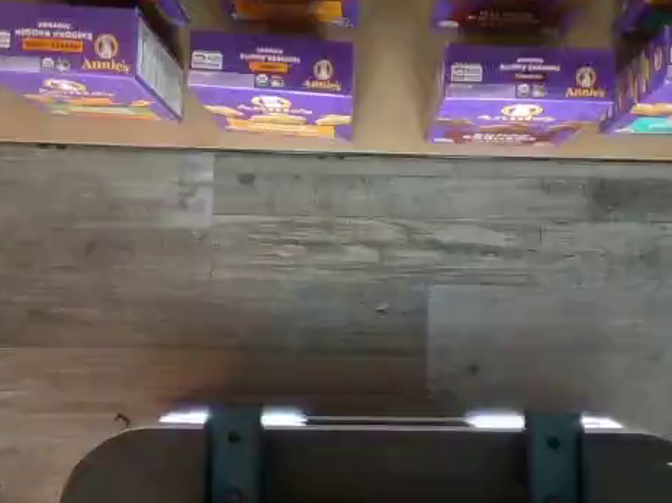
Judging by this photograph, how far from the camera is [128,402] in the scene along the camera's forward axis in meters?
1.004

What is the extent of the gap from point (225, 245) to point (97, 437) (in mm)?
266

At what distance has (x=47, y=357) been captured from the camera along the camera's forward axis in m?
1.009

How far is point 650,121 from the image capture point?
34.00 inches

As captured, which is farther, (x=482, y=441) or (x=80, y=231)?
(x=80, y=231)

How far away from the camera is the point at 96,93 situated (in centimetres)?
81.4

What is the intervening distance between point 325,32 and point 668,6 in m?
0.336

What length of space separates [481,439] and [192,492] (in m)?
0.225

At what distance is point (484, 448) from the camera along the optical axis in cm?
66.2

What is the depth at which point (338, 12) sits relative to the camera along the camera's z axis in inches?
35.06

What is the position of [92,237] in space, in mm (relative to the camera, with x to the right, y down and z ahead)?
(-282, -17, 1013)

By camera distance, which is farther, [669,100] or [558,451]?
[669,100]

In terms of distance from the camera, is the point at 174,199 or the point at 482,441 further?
the point at 174,199

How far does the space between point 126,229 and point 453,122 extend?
0.411 metres

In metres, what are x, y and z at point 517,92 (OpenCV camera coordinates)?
(0.149, -0.131, 0.731)

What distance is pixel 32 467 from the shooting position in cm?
100.4

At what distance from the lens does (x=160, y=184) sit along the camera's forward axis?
101.3 cm

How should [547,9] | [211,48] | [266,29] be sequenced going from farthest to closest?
[266,29] > [547,9] > [211,48]

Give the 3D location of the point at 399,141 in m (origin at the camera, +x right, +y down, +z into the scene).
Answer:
(0.067, -0.116, 0.931)

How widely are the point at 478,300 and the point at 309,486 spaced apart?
0.402m

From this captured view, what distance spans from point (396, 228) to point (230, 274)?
0.200m

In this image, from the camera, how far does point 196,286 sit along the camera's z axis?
100.7cm

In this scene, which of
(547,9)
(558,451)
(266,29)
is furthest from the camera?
(266,29)
